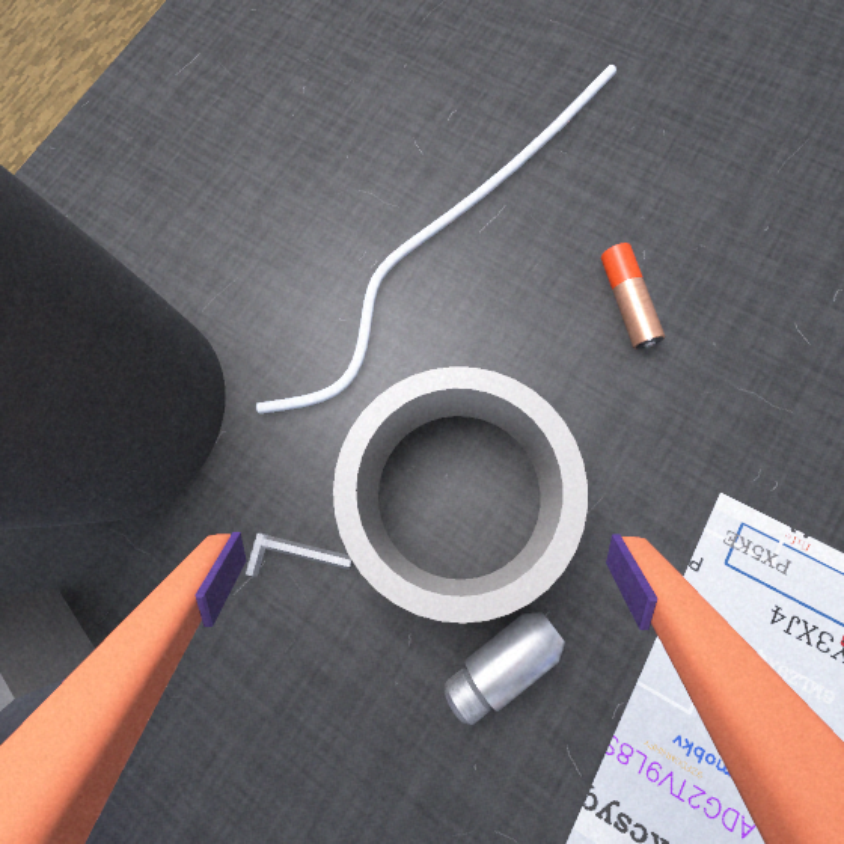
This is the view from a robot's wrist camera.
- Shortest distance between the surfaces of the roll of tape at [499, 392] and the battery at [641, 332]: 2.4 in
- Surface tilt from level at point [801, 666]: 0 degrees
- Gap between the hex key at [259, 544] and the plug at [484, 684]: 2.4 in
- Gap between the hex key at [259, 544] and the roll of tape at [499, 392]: 0.4 in
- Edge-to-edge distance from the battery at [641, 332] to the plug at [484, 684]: 5.0 in
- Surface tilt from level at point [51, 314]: 89 degrees
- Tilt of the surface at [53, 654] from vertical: 0 degrees
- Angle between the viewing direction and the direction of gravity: 13 degrees
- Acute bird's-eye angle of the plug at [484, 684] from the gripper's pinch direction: 37 degrees
